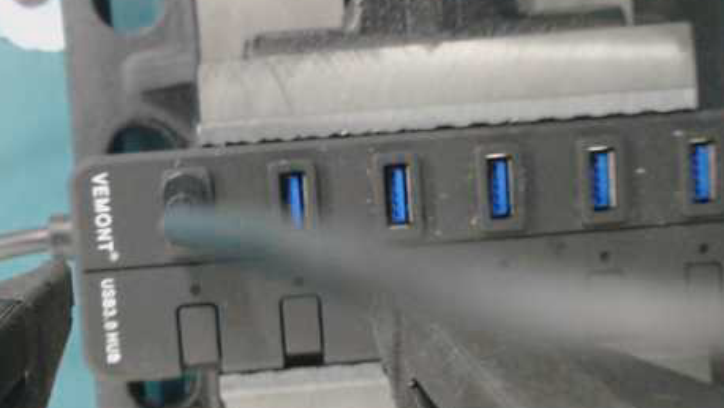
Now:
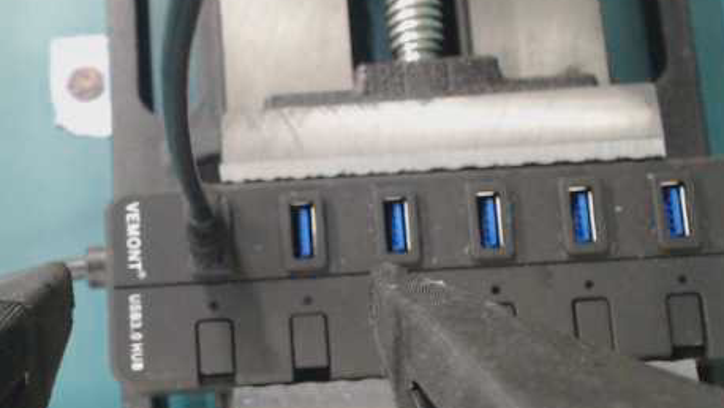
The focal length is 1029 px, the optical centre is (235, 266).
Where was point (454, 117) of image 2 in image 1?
[464, 64]
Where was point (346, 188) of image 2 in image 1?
[342, 152]
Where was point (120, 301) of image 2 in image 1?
[92, 286]
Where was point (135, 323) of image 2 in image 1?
[108, 311]
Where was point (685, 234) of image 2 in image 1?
[710, 199]
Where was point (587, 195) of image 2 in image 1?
[608, 155]
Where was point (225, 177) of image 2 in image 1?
[204, 140]
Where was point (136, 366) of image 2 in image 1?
[112, 357]
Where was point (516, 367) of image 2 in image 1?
on the gripper
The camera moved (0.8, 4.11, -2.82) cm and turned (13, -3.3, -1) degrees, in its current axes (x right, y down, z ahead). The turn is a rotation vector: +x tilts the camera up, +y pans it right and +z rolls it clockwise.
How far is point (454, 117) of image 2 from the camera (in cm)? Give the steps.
Match in image 1: (464, 64)
Lens distortion: small
Without the rotation = (464, 64) rotated by (-13, 3.3, 1) degrees = (524, 303)
Disparity in y = 303 - 117 = 186 px
Pixels from centre = 303 - 266 = 37 px
Depth = (focal length * move down - pixels from centre * move ahead) / disparity = (1029 * 4.11 - 37 * (-2.82)) / 186 = (4229.19 - (-104.34)) / 186 = 4333.53 / 186 = 23.3 cm
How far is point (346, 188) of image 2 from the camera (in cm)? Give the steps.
Match in image 1: (342, 152)
Lens distortion: small
Without the rotation = (342, 152) rotated by (-13, 3.3, 1) degrees = (403, 389)
Disparity in y = 389 - 188 = 201 px
Pixels from centre = 389 - 266 = 123 px
Depth = (focal length * move down - pixels from centre * move ahead) / disparity = (1029 * 4.11 - 123 * (-2.82)) / 201 = (4229.19 - (-346.86)) / 201 = 4576.05 / 201 = 22.8 cm
